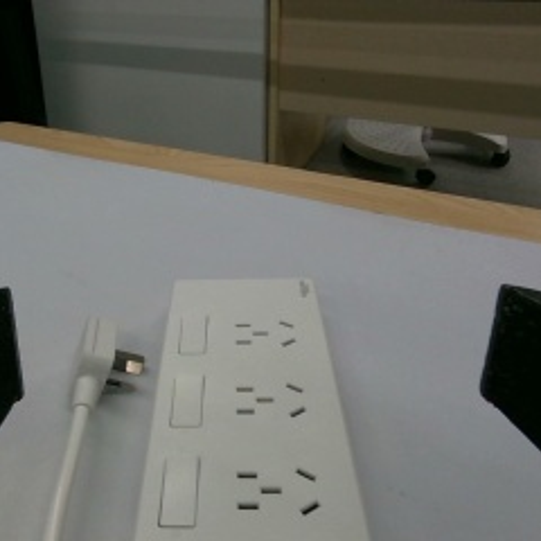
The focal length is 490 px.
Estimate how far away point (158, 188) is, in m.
0.453
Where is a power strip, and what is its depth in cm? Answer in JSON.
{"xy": [249, 467], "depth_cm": 19.6}
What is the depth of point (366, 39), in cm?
126.0
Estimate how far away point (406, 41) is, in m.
1.221
